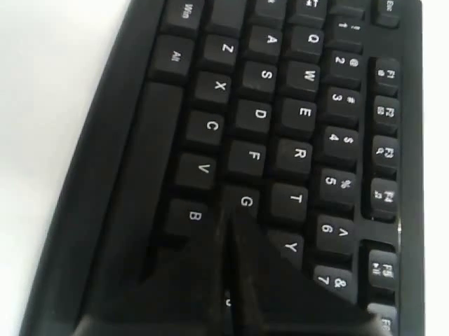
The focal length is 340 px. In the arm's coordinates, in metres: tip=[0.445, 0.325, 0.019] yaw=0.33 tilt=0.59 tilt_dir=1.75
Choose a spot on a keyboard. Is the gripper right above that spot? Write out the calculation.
Keyboard: at (275, 110)
Spot straight below the gripper: (225, 249)
Gap right in the image ≈ 0.022 m
Gap up in the image ≈ 0.057 m
Image right, in the arm's axes = (cos(yaw), sin(yaw)) = (cos(0.33), sin(0.33)) = (0.946, 0.324)
Image up, in the arm's axes = (-sin(yaw), cos(yaw)) = (-0.324, 0.946)
Move = gap right × image right + gap up × image up = 0.022 × (0.946, 0.324) + 0.057 × (-0.324, 0.946) = (0.002, 0.061) m
New position = tip + move = (0.445, 0.325) + (0.002, 0.061) = (0.447, 0.386) m
Length of the move = √(0.002² + 0.061²) = 0.061 m
Lined up (within 0.02 m)? 0.061 ≥ 0.02, so no
